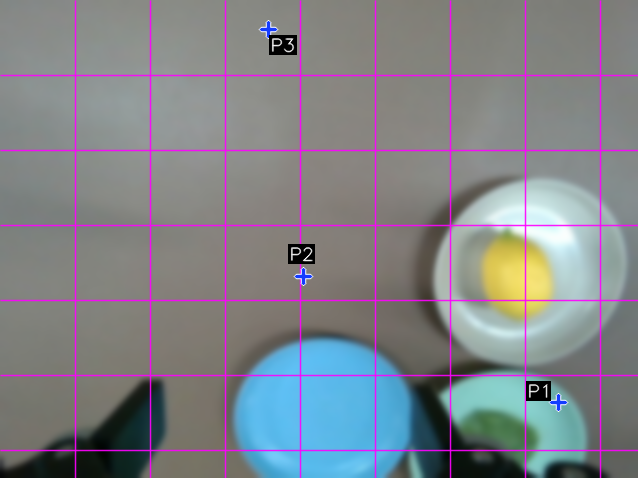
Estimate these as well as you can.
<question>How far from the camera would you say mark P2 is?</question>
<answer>458 millimetres</answer>
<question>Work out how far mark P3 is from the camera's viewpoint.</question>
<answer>414 millimetres</answer>
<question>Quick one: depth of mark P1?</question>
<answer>467 millimetres</answer>
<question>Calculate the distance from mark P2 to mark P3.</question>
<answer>253 millimetres</answer>
